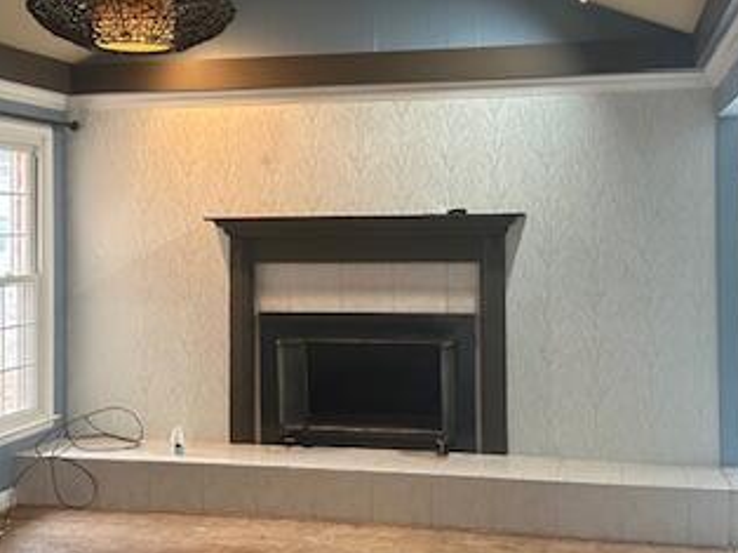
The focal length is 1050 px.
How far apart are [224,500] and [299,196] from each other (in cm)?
171

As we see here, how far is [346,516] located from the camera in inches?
218

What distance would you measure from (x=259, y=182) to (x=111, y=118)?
1006 mm

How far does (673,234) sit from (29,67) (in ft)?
11.9

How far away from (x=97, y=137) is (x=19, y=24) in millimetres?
1004

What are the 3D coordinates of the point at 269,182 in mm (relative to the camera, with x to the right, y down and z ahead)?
(-575, -540, 5990)

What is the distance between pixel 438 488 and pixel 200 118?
8.11ft

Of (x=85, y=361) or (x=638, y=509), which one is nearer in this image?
(x=638, y=509)

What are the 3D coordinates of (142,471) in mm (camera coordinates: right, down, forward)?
(-1239, 1060, 5728)

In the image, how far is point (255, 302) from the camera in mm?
6044

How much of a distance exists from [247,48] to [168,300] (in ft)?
5.05

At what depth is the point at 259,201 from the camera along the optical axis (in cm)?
600

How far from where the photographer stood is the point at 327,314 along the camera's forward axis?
19.5ft

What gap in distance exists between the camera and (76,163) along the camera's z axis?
620cm

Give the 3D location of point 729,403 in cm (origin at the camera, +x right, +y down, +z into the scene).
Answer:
(185, 65, 560)

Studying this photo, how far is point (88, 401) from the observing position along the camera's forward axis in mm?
6245

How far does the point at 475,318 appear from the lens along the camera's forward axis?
19.0 feet

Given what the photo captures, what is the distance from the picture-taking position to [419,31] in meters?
5.79

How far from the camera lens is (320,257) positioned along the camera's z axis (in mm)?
5935
